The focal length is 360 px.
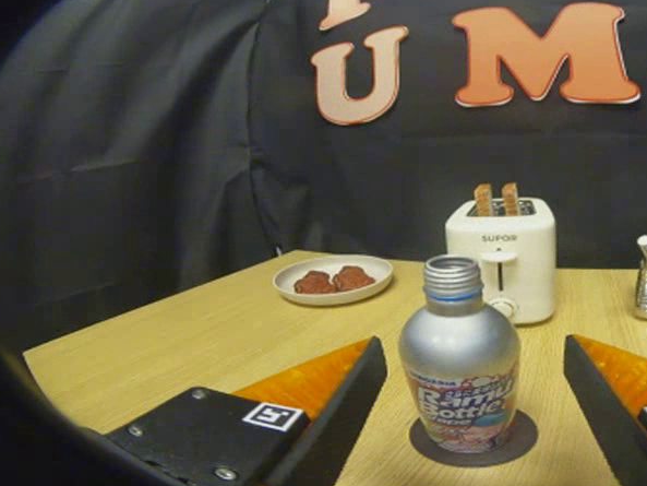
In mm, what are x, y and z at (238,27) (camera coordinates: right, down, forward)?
(-325, -680, 854)

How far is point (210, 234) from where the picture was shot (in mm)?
954

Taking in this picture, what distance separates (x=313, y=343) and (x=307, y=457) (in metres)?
0.397

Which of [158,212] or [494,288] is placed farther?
[158,212]

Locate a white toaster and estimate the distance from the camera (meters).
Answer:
(502, 258), 0.340 meters

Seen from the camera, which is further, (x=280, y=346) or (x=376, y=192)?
(x=376, y=192)

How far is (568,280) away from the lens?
47.5cm

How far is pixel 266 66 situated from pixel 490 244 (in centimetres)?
85.3

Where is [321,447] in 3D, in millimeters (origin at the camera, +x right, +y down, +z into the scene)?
(-7, 63, 85)

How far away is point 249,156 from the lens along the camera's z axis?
37.64 inches

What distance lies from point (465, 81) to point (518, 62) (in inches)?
4.75

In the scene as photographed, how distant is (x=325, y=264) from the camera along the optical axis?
747 millimetres

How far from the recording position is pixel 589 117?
472 millimetres

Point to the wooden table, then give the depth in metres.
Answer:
(192, 339), 0.496 metres

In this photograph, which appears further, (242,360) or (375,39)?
(375,39)

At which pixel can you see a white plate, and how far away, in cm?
[333,277], 66.1 cm

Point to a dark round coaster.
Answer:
(471, 459)

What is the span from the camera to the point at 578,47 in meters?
0.440

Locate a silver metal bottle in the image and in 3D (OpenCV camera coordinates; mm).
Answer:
(459, 359), at (62, 67, 159)

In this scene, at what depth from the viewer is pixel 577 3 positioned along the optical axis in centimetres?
40.5

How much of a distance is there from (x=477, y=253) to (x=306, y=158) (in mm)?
668

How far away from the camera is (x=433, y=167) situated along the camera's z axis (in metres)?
0.721
